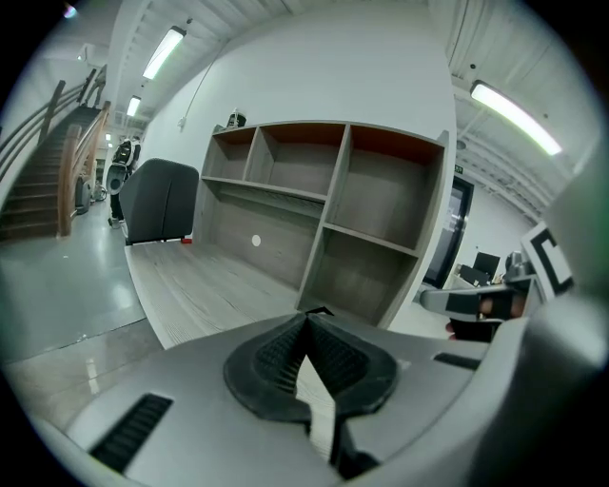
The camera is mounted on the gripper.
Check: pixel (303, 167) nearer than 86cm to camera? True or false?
true
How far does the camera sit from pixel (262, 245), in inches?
24.0in
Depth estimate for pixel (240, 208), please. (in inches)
25.3in
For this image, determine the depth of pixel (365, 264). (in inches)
17.7in
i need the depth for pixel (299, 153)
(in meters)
0.497m
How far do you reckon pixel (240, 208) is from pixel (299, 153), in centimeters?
36.5cm
